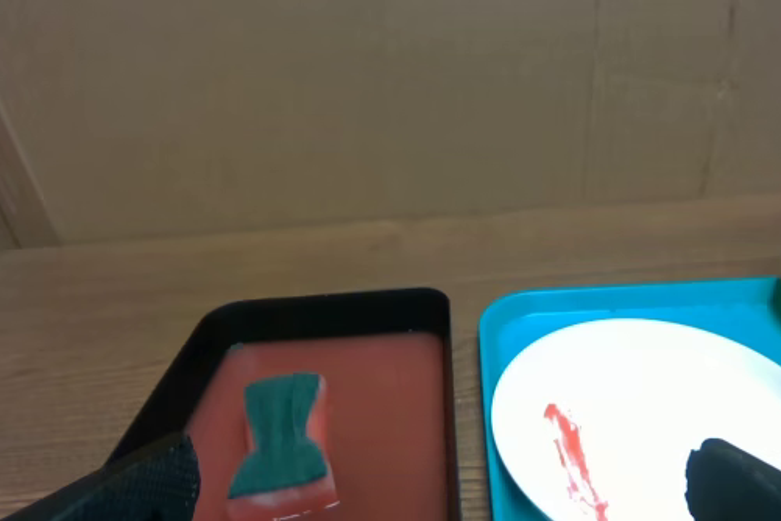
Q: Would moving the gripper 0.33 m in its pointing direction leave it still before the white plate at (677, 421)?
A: no
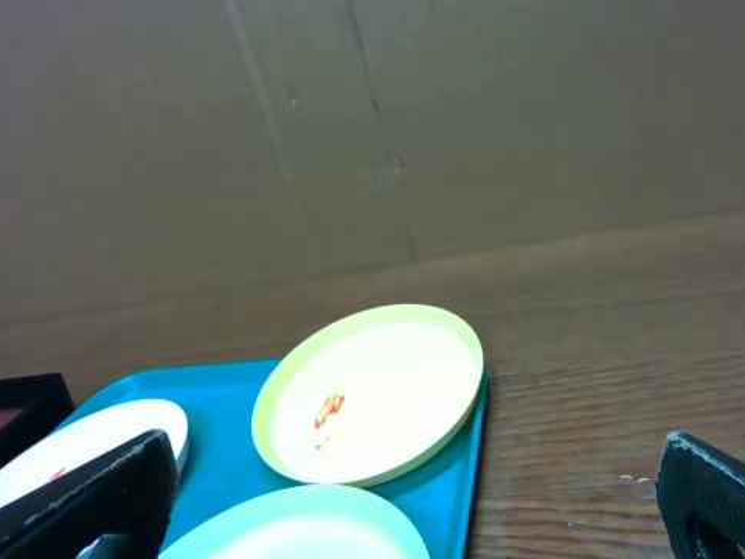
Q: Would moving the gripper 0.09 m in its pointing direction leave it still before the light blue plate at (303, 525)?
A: yes
